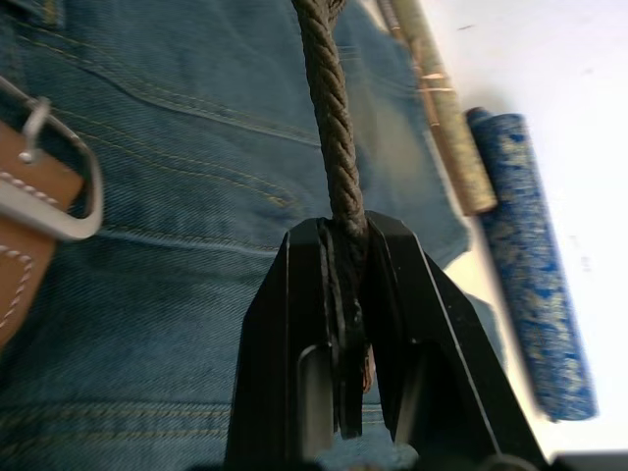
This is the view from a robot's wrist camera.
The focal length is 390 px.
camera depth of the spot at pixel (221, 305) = 14.4 cm
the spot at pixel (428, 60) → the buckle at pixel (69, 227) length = 49.0 cm
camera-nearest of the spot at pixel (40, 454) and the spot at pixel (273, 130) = the spot at pixel (40, 454)
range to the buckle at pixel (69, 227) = 9.1 cm
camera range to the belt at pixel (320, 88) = 8.1 cm
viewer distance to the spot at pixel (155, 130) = 15.1 cm
